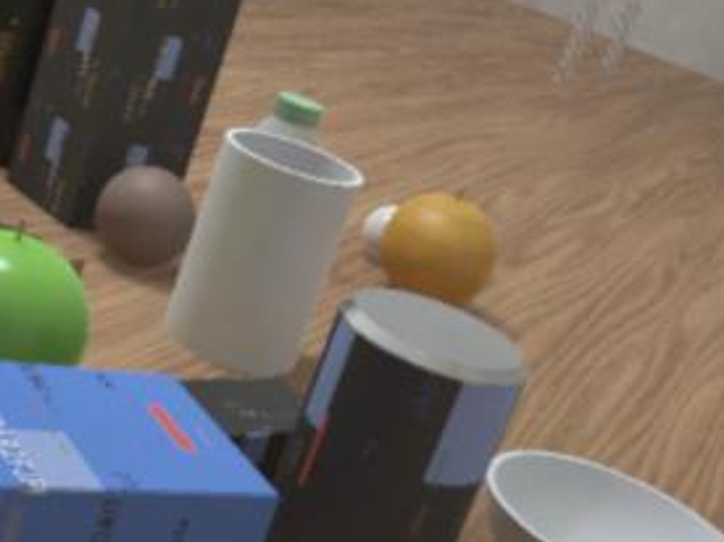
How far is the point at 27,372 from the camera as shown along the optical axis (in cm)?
40.7

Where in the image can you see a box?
(130, 46)

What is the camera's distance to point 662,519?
662 millimetres

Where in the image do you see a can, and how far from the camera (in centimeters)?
[388,456], 51.1 centimeters

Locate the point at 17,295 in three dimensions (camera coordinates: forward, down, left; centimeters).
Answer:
(55.7, 1.0, 13.4)

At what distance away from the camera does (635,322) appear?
1110mm

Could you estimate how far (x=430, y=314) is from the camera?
1.798 ft

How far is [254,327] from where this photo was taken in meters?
0.725

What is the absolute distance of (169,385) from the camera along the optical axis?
43.4cm

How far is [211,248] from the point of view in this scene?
0.723 m

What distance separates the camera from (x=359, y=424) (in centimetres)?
51.3
